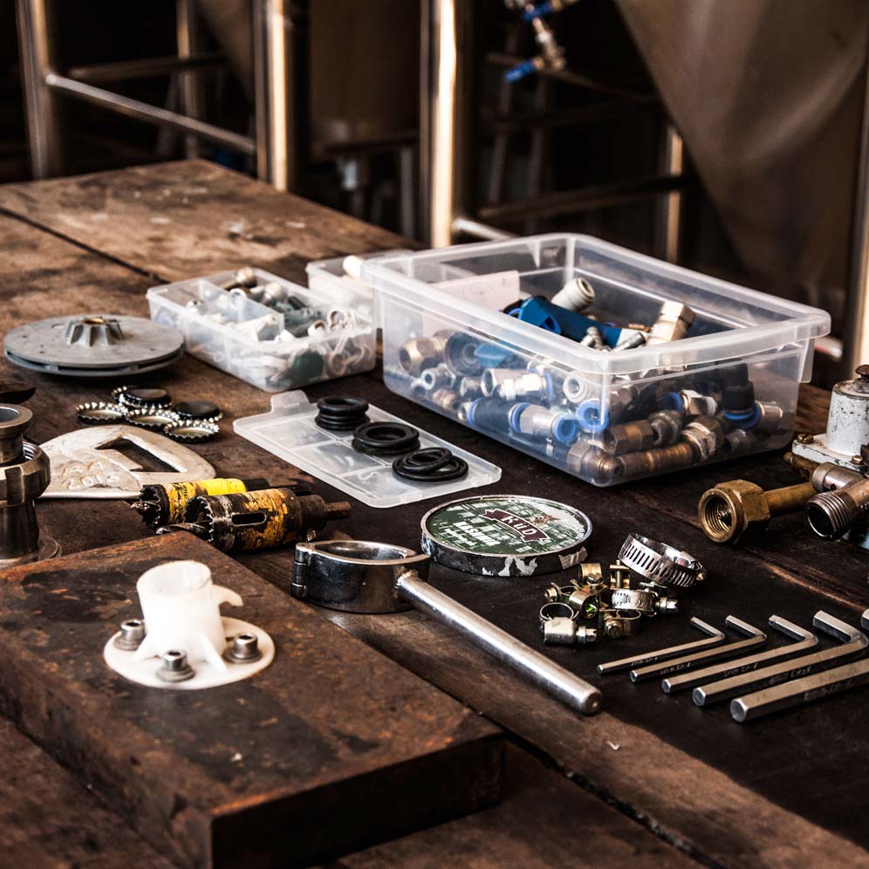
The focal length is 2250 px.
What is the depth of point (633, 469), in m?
1.38
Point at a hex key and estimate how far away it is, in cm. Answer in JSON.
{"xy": [841, 673], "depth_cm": 114.7}
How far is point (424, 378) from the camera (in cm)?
150.5
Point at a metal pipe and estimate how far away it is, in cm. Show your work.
Location: (149, 114)
Edges: (44, 80), (254, 148)
Size in the image = sqrt((254 - 44)^2 + (148 - 80)^2) = 221 px
Real size: about 27.8 cm
Distance = focal length * real size / size in the image = 2250 * 27.8 / 221 = 283.0 cm
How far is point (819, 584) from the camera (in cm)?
126.4
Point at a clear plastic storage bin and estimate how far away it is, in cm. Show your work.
Location: (594, 382)
Edges: (378, 319), (798, 390)
Size in the image = sqrt((798 - 378)^2 + (390 - 319)^2) = 426 px
Real size: about 27.1 cm
Distance = focal length * real size / size in the image = 2250 * 27.1 / 426 = 143.1 cm
